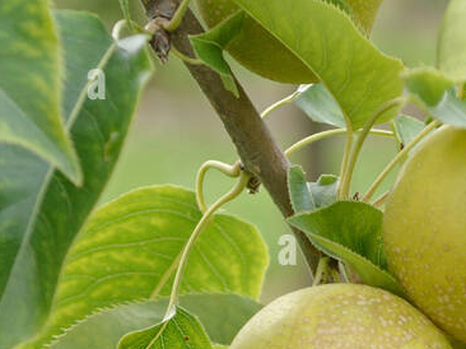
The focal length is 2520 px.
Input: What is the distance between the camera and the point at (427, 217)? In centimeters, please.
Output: 69.2 cm
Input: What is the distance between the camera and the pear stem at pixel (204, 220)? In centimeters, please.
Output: 78.4 cm
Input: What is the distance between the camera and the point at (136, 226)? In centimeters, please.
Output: 81.3 cm
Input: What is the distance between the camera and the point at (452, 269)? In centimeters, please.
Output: 69.3 cm
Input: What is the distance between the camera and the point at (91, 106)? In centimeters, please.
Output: 65.9 cm
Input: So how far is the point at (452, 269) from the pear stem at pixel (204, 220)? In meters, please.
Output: 0.122 m
